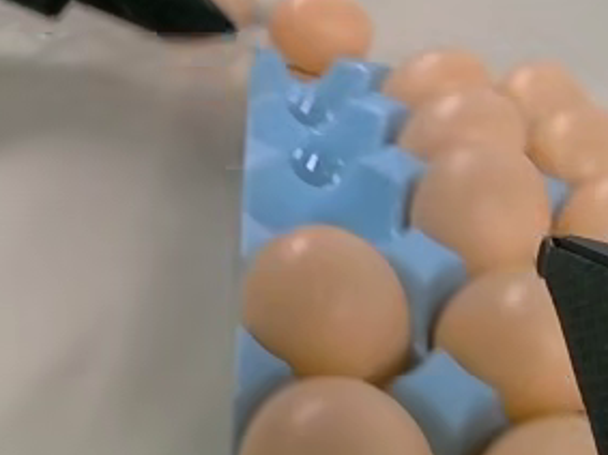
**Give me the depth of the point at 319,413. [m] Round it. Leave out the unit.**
0.17

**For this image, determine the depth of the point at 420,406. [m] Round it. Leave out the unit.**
0.19

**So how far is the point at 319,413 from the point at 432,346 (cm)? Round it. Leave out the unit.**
6

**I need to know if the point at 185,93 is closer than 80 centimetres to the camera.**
yes

